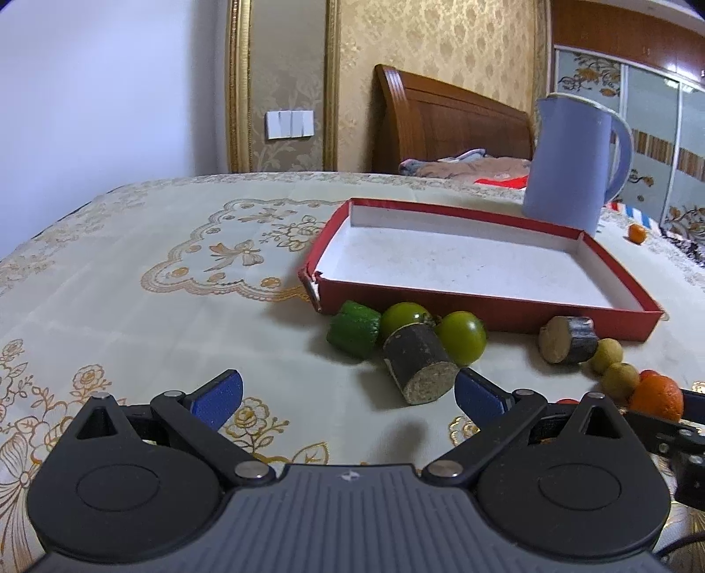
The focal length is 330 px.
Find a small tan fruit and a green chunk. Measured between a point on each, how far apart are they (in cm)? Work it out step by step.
Small tan fruit: pixel (610, 353), depth ≈ 18.3 cm
Green chunk: pixel (353, 331), depth ≈ 20.0 cm
Difference in the image plane ≈ 19.0 cm
Depth difference = 20.0 - 18.3 = 1.7 cm
Distance = √(difference in the image plane² + depth difference²) = √(19.0² + 1.7²) = 19.1 cm
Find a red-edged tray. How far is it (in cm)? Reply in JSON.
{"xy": [517, 273], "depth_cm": 31.1}
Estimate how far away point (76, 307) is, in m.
0.233
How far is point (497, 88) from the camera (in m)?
1.769
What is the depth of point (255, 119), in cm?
86.6
